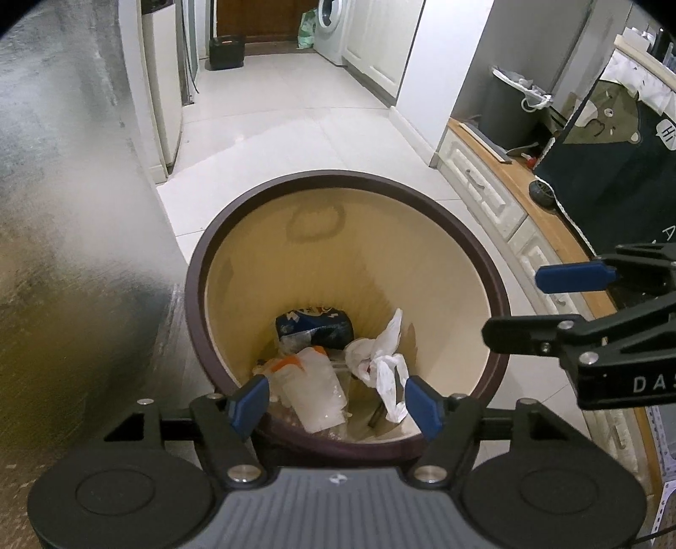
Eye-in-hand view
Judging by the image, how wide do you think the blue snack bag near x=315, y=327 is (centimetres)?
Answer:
5.1 cm
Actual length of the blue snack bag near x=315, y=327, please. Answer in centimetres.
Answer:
10.5 cm
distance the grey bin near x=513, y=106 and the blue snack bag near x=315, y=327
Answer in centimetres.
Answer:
103.3 cm
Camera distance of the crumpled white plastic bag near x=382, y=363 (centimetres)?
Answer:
32.6 cm
